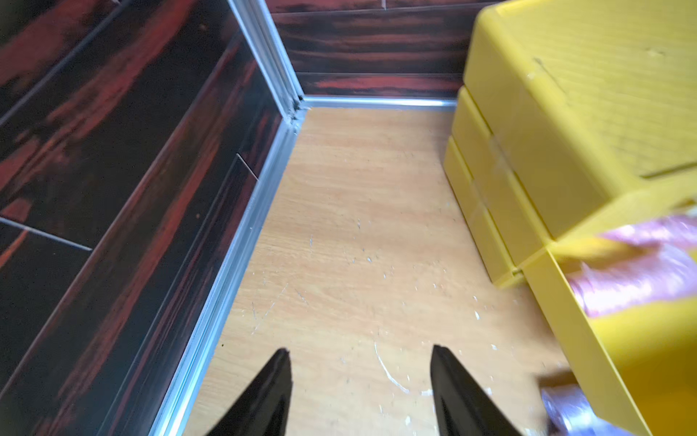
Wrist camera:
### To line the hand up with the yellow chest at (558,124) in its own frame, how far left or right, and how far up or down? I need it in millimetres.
right by 144, up by 67

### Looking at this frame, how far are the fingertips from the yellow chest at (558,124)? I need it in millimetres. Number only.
201

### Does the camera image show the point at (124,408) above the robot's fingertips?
no

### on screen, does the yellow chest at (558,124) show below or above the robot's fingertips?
above

